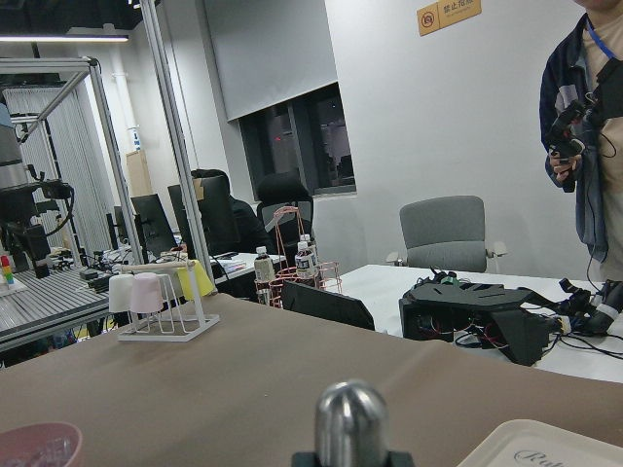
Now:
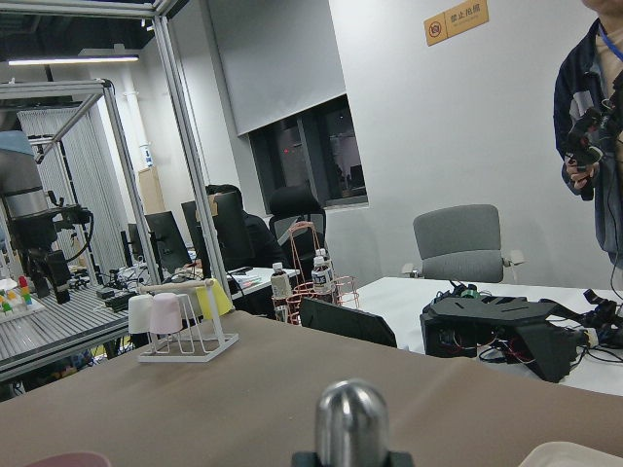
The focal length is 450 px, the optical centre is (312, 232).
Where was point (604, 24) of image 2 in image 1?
[591, 19]
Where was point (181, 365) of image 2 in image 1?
[161, 344]
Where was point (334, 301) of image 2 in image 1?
[316, 285]
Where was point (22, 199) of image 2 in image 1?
[1, 172]
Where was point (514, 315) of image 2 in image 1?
[490, 301]
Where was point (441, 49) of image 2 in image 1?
[433, 39]
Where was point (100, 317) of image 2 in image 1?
[83, 298]
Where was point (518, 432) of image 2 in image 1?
[485, 410]
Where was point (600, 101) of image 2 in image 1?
[584, 94]
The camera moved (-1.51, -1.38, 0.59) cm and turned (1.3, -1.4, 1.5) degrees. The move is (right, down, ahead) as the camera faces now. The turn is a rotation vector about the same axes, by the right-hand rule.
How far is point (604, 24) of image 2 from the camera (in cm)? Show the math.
In image 1: (591, 19)
Lens distortion: small
With the camera's turn undone = (591, 19) rotated by (-1.3, 1.4, -1.5) degrees = (598, 21)
Parallax in x = 598 − 604 = -6 px, too small to triangulate
Depth by eye ≈ 119.7 cm
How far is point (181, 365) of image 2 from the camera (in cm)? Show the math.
In image 1: (161, 344)
Lens distortion: small
With the camera's turn undone = (161, 344) rotated by (-1.3, 1.4, -1.5) degrees = (175, 358)
Parallax in y = 358 − 365 = -7 px, too small to triangulate
Depth by eye ≈ 104.5 cm
